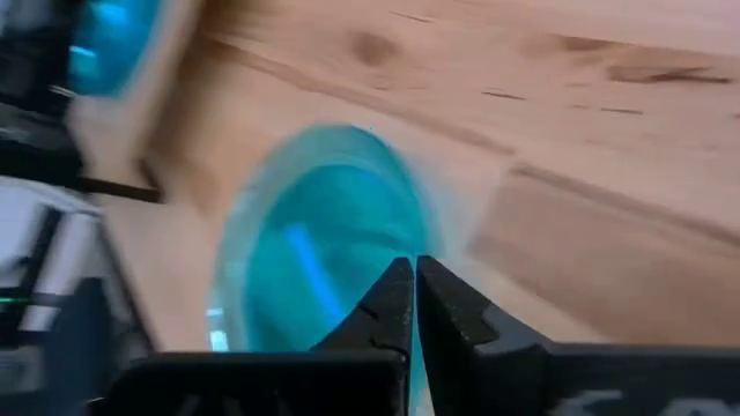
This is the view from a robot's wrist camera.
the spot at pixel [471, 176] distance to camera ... 0.15 m.
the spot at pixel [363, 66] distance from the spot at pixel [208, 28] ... 0.21 m.
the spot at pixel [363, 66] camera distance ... 0.20 m.
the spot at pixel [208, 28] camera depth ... 0.33 m.
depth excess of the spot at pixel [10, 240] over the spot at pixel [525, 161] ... 0.42 m.
